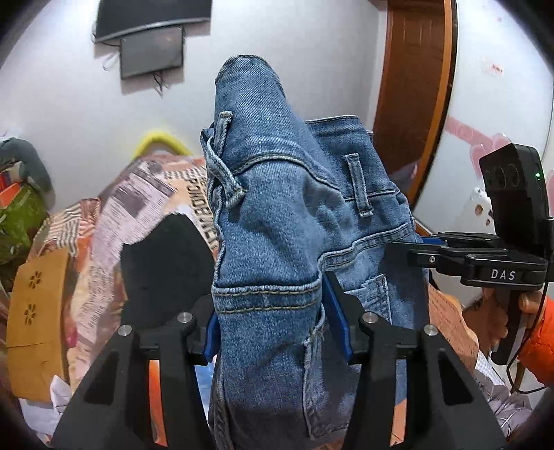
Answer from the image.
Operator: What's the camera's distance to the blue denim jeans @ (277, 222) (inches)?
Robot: 3.1 inches
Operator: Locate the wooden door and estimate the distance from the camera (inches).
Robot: (412, 87), 55.8 inches
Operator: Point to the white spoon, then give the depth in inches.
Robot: not visible
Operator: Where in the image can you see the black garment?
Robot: (166, 263)
